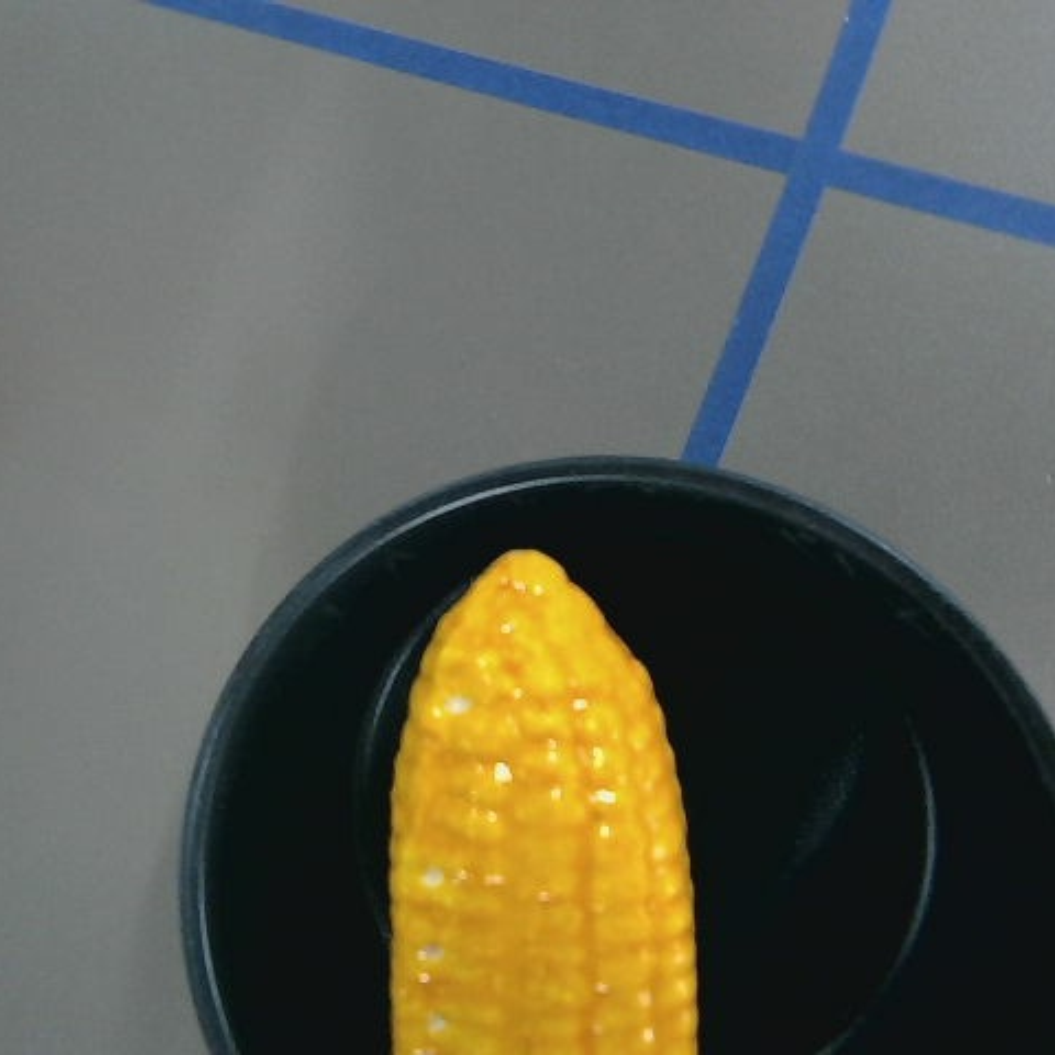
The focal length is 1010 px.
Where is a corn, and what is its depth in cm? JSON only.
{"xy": [539, 829], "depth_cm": 17.8}
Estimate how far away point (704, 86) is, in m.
0.279
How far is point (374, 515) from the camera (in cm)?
29.5
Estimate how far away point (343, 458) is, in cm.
29.9
